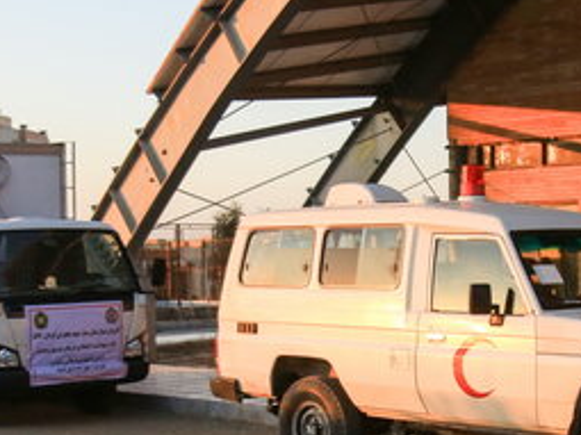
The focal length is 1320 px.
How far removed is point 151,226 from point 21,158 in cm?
493

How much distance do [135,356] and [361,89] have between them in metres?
10.4

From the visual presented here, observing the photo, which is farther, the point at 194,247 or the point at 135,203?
the point at 194,247

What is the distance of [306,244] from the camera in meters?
11.4

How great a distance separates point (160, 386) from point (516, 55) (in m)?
7.98

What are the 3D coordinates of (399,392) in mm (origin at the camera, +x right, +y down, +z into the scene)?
(853, 1367, 10233)

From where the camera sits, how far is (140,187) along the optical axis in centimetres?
2092

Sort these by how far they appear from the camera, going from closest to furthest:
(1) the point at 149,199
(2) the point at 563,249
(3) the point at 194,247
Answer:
(2) the point at 563,249 → (1) the point at 149,199 → (3) the point at 194,247

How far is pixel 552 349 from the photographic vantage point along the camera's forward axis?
9138mm

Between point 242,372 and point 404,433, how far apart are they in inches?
70.1

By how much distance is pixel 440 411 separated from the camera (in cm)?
998

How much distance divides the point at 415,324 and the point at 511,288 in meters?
0.90

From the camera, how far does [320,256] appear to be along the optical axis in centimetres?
1119

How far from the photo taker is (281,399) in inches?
450

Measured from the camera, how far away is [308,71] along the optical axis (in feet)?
72.8

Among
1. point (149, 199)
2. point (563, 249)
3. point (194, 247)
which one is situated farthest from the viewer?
point (194, 247)

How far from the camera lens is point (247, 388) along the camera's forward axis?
1173 cm

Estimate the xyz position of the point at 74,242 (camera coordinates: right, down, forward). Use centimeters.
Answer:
(-247, 29, 1526)

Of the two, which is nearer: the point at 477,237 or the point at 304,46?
the point at 477,237

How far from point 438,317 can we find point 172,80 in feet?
36.8

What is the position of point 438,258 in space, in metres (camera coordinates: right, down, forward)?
(1.15, 0.32, 10.21)

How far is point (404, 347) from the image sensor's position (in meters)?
10.2
